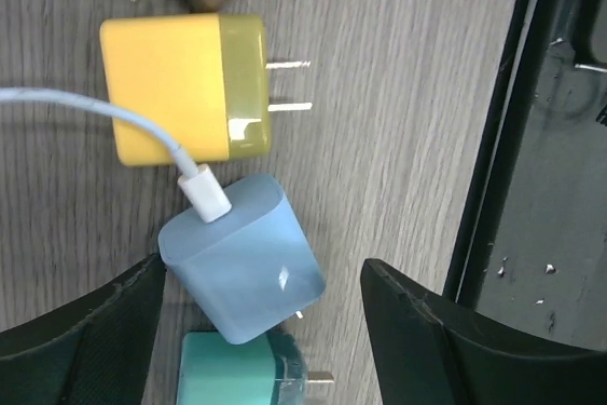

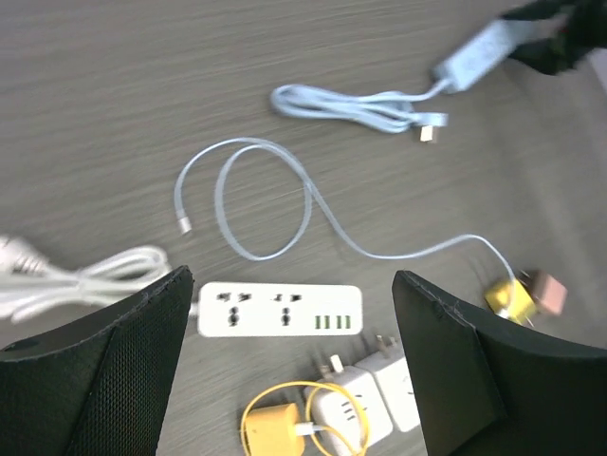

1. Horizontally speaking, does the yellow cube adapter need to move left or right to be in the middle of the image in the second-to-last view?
Right
